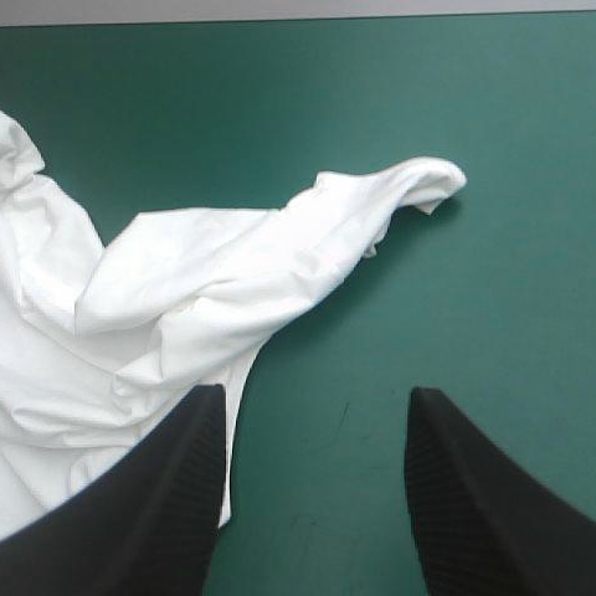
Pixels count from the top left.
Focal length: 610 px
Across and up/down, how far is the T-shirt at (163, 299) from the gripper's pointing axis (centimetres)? The gripper should go 10.9 cm to the left and 10.6 cm down.
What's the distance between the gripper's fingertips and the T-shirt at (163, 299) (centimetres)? 34.3 cm from the fingertips.
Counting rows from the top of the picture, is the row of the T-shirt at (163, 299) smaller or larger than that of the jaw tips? The row number is smaller for the T-shirt at (163, 299).
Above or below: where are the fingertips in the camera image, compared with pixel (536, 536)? The fingertips appear above pixel (536, 536) in the camera image.
